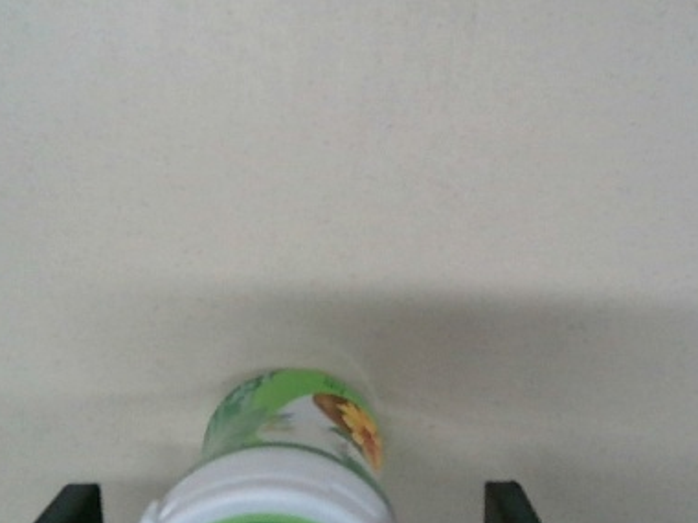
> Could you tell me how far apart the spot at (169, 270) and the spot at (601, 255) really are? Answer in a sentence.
The vector from the spot at (169, 270) to the spot at (601, 255) has a length of 13 cm.
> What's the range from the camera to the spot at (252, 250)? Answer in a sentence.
The depth of the spot at (252, 250) is 21 cm.
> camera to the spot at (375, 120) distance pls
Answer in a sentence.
The spot at (375, 120) lies at roughly 20 cm from the camera.
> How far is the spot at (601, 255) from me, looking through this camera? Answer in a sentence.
Relative to the camera, the spot at (601, 255) sits at a depth of 21 cm.
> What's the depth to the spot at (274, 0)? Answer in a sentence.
By my estimate, the spot at (274, 0) is 20 cm from the camera.
